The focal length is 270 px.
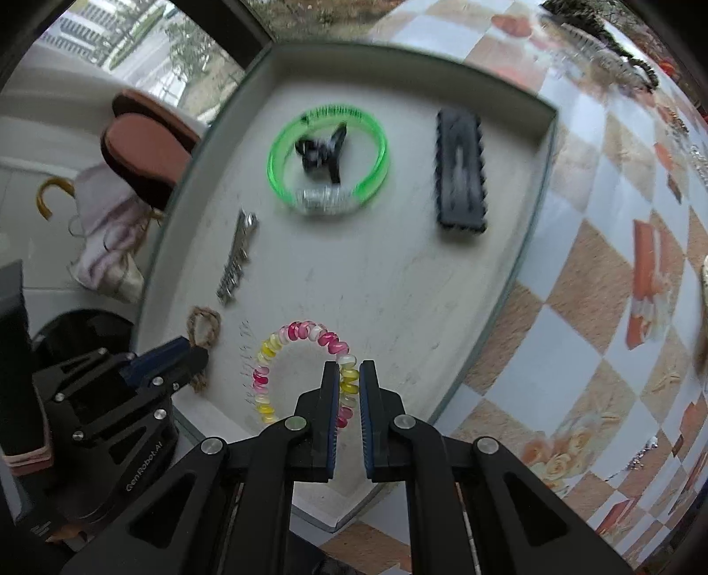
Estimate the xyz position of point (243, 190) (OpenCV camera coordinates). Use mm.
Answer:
(-75, -81, 176)

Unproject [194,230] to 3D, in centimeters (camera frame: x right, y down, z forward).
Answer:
(-12.2, -5.8, 18.9)

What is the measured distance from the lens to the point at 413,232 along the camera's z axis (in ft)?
0.48

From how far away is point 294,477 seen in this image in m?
0.07

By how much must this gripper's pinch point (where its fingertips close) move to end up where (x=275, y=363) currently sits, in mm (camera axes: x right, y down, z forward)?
(-47, 3, 39)

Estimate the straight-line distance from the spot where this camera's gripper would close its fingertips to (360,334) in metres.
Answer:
0.03

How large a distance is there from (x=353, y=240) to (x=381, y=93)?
111 millimetres

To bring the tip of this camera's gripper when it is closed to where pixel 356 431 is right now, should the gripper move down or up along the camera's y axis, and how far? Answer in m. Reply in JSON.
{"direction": "down", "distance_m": 0.044}

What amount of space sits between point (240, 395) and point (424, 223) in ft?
0.55

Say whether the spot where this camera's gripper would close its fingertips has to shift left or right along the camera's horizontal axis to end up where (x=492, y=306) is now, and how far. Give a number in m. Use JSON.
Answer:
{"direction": "right", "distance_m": 0.065}

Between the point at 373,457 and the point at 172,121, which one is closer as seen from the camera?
the point at 373,457

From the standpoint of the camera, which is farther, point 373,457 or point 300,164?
point 300,164

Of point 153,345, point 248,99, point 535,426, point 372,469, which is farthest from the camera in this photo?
point 153,345

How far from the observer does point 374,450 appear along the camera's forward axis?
0.234 feet

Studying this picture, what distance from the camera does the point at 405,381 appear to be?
0.15 meters

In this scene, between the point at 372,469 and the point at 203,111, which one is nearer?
the point at 372,469

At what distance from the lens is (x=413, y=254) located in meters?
0.15

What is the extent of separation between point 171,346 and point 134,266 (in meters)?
0.34

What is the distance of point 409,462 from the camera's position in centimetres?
6.7

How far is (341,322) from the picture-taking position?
0.514 ft

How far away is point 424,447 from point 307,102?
0.22 m

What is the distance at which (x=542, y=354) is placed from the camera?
129 mm

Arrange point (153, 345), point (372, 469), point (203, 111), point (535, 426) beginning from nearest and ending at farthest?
point (372, 469) → point (535, 426) → point (153, 345) → point (203, 111)

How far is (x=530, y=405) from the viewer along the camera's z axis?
13.1 cm

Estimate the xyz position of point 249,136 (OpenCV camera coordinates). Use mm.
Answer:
(-77, -130, 176)

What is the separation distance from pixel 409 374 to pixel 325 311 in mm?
60

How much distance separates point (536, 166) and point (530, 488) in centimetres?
15.8
